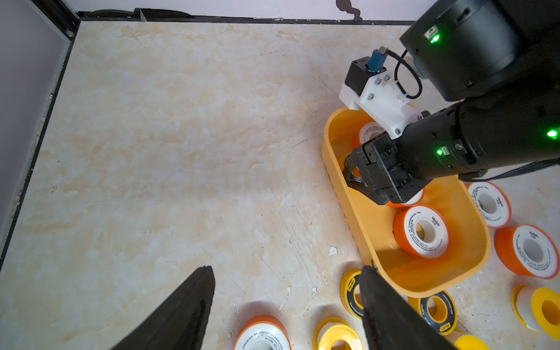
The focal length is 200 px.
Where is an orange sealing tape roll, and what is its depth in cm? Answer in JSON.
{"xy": [263, 332], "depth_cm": 22.9}
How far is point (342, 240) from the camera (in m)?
0.292
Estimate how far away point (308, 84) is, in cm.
38.1
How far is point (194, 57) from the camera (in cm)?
38.1
